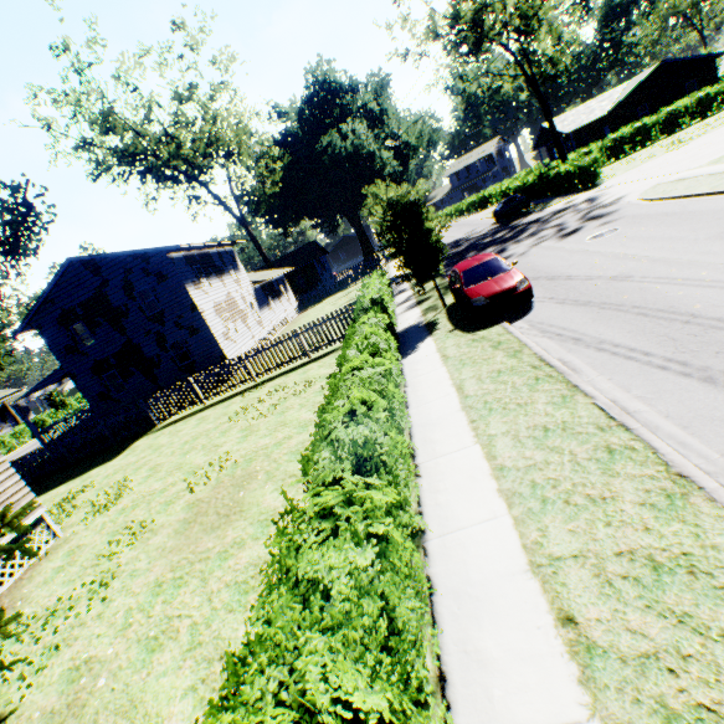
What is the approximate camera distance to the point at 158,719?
188 inches

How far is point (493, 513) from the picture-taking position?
5.27 meters

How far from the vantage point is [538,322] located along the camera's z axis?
35.4 feet

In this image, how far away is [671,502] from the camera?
4326 mm

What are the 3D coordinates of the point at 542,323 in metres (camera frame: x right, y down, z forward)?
(4.74, -1.03, 10.59)

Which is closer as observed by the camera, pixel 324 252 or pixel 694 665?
pixel 694 665

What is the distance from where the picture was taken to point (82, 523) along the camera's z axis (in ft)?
40.7

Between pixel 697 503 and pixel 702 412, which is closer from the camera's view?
pixel 697 503

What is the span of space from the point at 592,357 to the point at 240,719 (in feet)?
26.1

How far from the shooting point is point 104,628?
6871 millimetres

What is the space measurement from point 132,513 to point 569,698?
11.6 metres

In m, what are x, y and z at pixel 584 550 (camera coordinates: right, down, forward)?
(2.33, 1.98, 4.25)

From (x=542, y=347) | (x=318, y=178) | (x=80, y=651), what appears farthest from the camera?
(x=318, y=178)

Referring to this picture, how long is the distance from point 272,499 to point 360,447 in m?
4.46

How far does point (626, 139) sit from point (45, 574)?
52.1m

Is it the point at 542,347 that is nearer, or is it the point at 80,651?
the point at 80,651

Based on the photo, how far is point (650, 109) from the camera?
44.2m

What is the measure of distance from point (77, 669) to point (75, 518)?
341 inches

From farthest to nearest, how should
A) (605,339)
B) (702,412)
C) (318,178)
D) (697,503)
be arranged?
(318,178) > (605,339) > (702,412) > (697,503)

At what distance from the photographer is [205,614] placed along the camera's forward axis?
20.0ft

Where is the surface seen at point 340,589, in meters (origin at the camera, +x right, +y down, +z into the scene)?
(-0.16, 1.65, 2.91)

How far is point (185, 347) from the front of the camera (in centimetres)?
2403

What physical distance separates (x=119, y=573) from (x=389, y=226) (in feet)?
44.6
